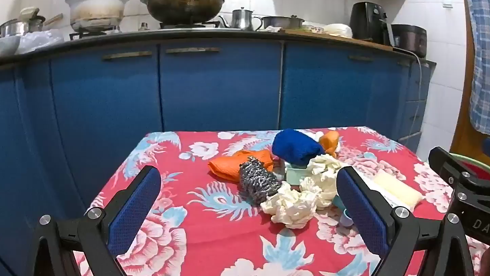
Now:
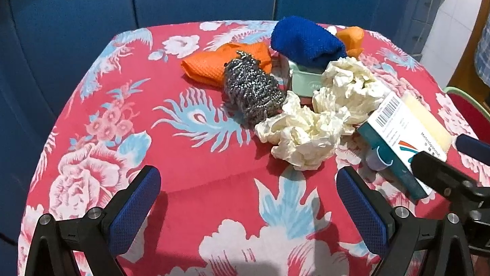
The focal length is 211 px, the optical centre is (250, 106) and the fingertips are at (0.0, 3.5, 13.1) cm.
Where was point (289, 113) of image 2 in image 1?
[282, 193]
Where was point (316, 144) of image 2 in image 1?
[296, 207]
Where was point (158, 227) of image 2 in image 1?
[192, 262]
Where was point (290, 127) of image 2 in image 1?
[281, 199]
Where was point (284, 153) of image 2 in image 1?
[278, 216]
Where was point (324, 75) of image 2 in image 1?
[307, 168]
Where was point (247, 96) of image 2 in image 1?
[255, 185]
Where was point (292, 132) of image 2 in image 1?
[282, 202]
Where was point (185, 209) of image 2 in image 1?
[213, 252]
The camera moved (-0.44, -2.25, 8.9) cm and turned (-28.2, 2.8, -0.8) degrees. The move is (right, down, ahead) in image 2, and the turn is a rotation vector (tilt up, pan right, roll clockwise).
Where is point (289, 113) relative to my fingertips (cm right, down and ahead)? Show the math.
In image 1: (282, 193)
Lens distortion: too large to triangulate
Depth by eye ≈ 14.5 cm
Right of the camera = (x - centre x) × depth / focal length = (289 - 250) × 14.5 / 211 = 2.7 cm
Down from the camera = (y - centre y) × depth / focal length = (113 - 106) × 14.5 / 211 = 0.5 cm
From the fingertips = (right, down, depth) - fingertips = (2.7, 0.5, 14.5) - (0.0, 3.5, 13.1) = (2.7, -3.0, 1.4) cm
Would closing now pinch that exact spot? no
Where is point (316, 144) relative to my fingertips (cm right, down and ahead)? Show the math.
In image 1: (296, 207)
Lens distortion: too large to triangulate
Depth by eye ≈ 11.7 cm
Right of the camera ≈ 3.8 cm
Down from the camera ≈ 2.2 cm
From the fingertips = (right, down, depth) - fingertips = (3.8, 2.2, 11.7) - (0.0, 3.5, 13.1) = (3.8, -1.3, -1.4) cm
Would closing now pinch that exact spot? maybe
